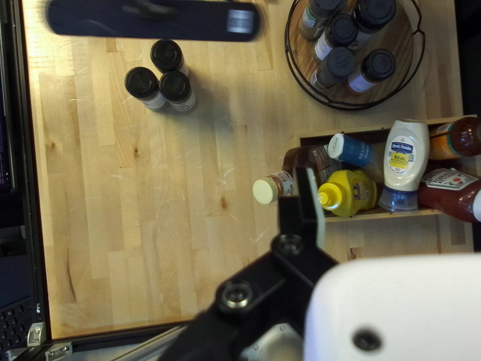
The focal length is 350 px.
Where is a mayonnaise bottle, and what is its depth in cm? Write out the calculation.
Pixel: (407, 140)
Edges: (397, 211), (412, 120)
Apparent span = √((412 - 397)² + (211 - 120)²) = 92 px
Physical span ≈ 13.8 cm
Depth = focal length × physical span / apparent span = 350 × 13.8 / 92 = 52.5 cm
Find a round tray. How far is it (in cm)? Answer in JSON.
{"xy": [398, 39], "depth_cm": 62.5}
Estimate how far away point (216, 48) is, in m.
0.618
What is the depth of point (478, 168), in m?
0.552
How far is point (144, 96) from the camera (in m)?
0.502
